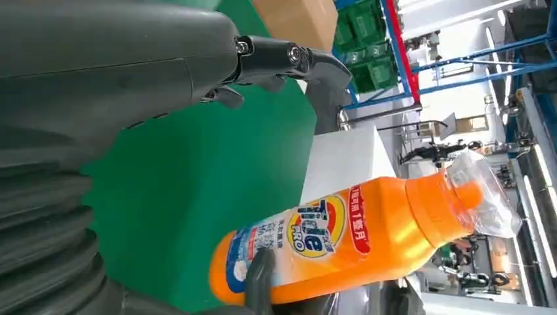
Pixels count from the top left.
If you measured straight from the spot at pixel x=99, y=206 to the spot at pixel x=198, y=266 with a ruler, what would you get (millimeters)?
170 mm
